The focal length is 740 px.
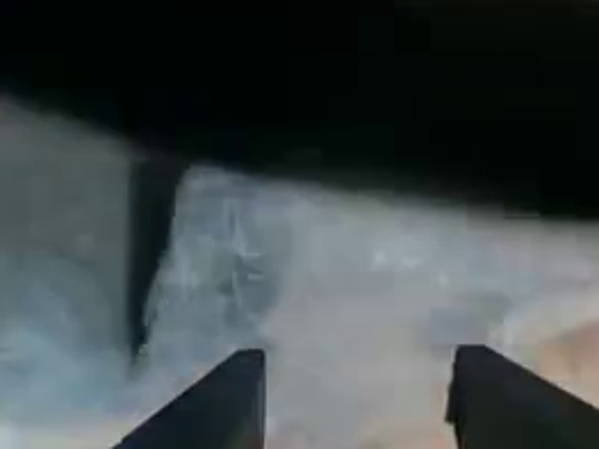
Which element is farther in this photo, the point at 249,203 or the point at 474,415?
the point at 249,203

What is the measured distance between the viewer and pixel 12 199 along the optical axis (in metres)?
0.255

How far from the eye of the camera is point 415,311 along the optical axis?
240 millimetres

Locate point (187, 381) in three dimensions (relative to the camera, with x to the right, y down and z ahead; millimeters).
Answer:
(-35, 49, 230)

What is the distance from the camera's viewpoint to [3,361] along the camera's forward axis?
0.765ft

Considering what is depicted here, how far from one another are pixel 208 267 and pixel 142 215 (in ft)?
0.336

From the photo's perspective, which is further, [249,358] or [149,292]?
[149,292]

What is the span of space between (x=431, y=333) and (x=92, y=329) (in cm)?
10.9

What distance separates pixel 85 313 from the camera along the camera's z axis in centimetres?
23.9

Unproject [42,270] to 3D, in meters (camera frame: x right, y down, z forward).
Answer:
(-0.086, 0.015, 0.245)

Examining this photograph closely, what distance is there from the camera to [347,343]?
236 millimetres

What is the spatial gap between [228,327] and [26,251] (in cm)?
7.4

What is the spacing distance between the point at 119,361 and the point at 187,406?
0.160 m

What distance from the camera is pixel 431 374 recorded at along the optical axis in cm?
23.1

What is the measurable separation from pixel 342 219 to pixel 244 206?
34 mm

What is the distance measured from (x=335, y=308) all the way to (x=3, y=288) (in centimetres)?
11.0

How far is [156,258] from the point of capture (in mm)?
144

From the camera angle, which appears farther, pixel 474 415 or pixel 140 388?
pixel 140 388

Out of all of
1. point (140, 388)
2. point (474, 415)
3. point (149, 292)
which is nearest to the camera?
point (474, 415)

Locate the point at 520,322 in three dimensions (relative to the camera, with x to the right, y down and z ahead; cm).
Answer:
(7.1, 3.2, 23.8)

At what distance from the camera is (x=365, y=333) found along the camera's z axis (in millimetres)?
237

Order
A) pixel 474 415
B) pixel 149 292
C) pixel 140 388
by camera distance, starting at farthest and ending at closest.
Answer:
pixel 140 388
pixel 149 292
pixel 474 415

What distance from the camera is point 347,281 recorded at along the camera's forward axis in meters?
0.244
